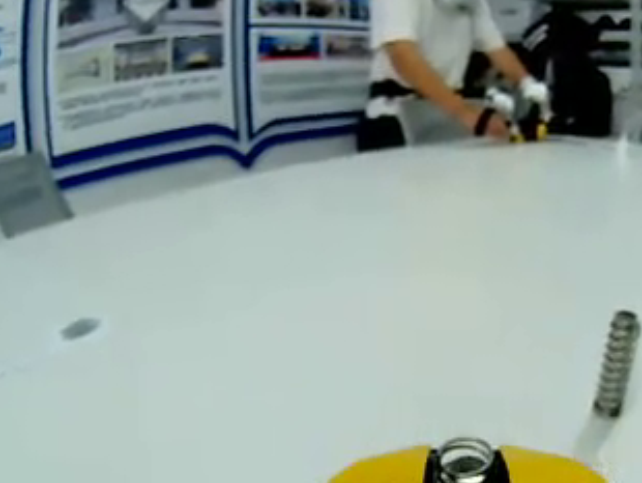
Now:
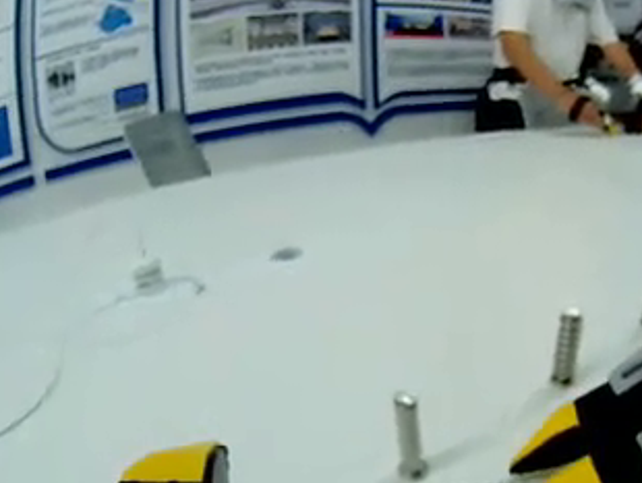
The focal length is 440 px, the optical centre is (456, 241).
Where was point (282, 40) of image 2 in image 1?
[151, 69]
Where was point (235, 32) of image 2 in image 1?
[102, 61]
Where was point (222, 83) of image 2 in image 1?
[89, 120]
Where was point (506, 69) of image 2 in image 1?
[384, 82]
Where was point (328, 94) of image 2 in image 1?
[199, 126]
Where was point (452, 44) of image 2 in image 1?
[328, 65]
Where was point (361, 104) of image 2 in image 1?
[234, 135]
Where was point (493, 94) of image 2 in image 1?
[371, 112]
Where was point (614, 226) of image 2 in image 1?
[520, 251]
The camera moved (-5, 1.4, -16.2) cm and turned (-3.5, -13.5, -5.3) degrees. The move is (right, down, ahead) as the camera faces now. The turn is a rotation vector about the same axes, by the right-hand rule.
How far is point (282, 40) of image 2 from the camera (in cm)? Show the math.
Same point in image 1: (151, 69)
Lens distortion: too large to triangulate
Depth ≈ 187.9 cm
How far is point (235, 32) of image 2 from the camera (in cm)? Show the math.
Same point in image 1: (102, 61)
Lens distortion: too large to triangulate
Depth ≈ 172.7 cm
